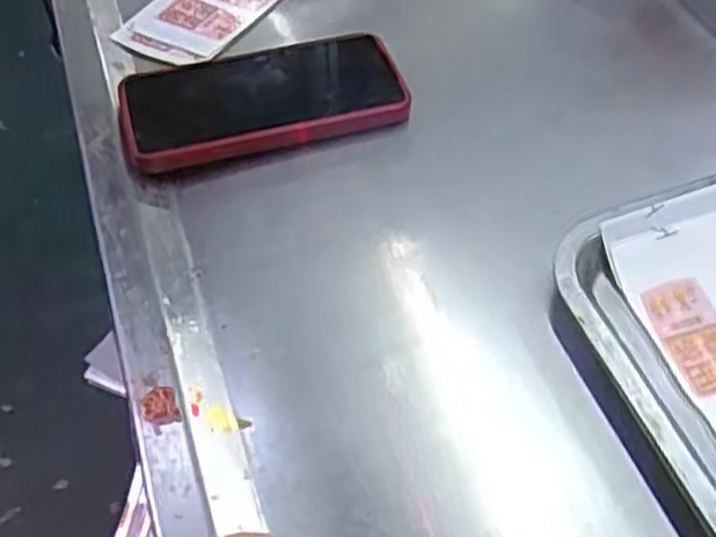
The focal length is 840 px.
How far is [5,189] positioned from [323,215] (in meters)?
1.217

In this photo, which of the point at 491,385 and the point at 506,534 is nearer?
the point at 506,534

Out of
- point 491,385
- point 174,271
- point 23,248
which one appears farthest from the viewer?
point 23,248

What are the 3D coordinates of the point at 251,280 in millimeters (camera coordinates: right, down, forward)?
(-55, 6, 437)

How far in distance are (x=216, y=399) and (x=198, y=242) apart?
9.9cm

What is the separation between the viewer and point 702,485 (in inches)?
13.46

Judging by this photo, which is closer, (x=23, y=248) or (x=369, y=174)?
(x=369, y=174)

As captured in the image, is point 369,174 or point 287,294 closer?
point 287,294

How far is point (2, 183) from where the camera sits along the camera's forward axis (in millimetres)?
1513

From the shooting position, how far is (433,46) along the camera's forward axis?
120.0cm

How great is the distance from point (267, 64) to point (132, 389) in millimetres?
232

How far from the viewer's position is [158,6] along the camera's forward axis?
61.2 cm

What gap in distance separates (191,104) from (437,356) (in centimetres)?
23.5

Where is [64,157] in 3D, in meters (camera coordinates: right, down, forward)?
(-0.541, -0.205, 1.546)

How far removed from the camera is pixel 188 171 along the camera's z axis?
1.593 feet

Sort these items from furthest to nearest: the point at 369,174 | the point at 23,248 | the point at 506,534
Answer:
1. the point at 23,248
2. the point at 369,174
3. the point at 506,534

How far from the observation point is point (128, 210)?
464 mm

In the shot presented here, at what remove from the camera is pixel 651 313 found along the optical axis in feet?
1.334

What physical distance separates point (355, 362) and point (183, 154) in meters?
0.167

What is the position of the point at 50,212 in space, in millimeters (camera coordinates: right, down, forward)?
(-534, -97, 1460)

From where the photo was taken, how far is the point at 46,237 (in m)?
1.421

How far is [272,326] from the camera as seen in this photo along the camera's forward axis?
41.7cm

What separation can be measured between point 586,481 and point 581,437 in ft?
0.069
